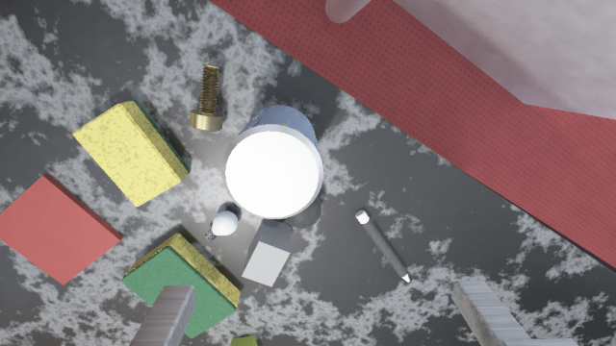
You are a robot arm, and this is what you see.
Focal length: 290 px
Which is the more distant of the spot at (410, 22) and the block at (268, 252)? the spot at (410, 22)
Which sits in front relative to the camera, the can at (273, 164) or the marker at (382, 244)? the can
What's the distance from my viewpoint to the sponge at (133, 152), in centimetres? ~27.8 cm
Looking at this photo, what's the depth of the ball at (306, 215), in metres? ~0.297 m
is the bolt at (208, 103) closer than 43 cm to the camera yes
